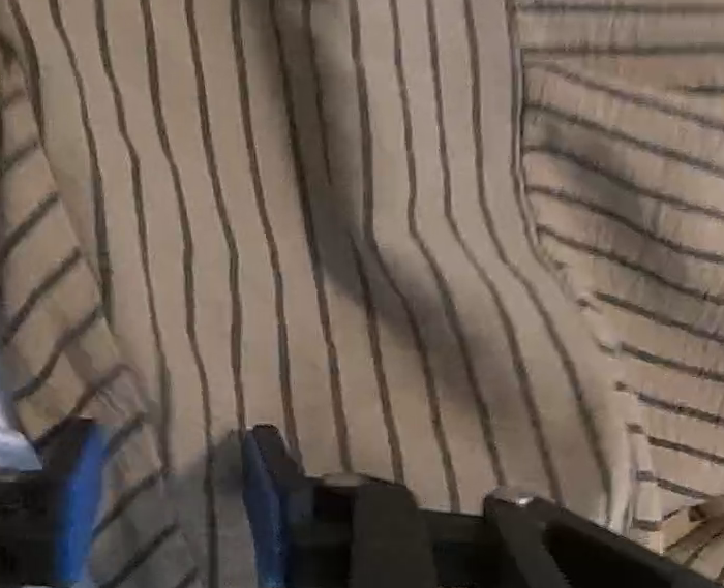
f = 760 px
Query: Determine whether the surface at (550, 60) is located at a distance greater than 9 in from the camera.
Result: nope
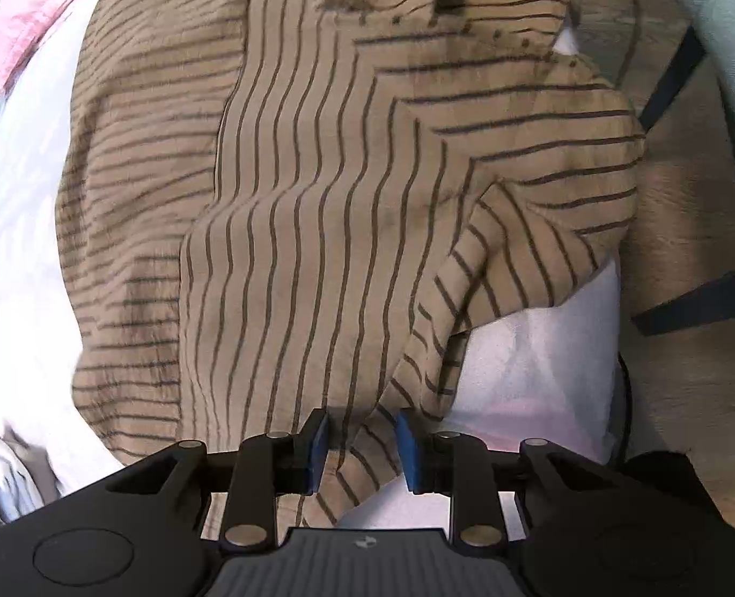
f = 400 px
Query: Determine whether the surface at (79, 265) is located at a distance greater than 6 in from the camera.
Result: yep
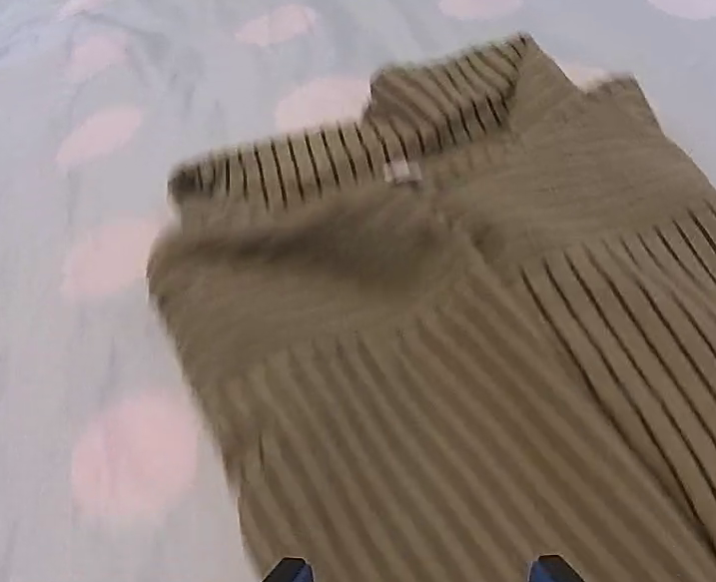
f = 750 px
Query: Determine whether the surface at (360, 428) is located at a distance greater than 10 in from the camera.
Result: yep
